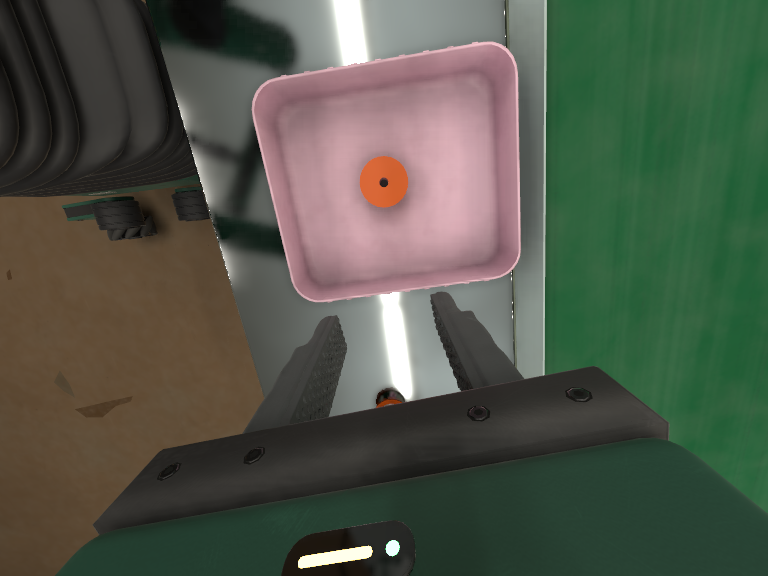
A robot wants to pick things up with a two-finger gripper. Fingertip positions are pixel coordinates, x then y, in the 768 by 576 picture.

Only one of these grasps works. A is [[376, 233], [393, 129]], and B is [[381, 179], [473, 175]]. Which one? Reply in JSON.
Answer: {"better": "A", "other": "finger_hits_object"}

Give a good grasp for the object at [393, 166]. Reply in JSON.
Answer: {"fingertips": [[350, 193], [419, 173]]}

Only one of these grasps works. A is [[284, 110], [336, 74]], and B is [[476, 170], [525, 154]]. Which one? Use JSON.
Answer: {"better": "B", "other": "finger_hits_object"}

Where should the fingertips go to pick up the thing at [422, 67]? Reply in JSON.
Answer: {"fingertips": [[393, 47], [393, 107]]}

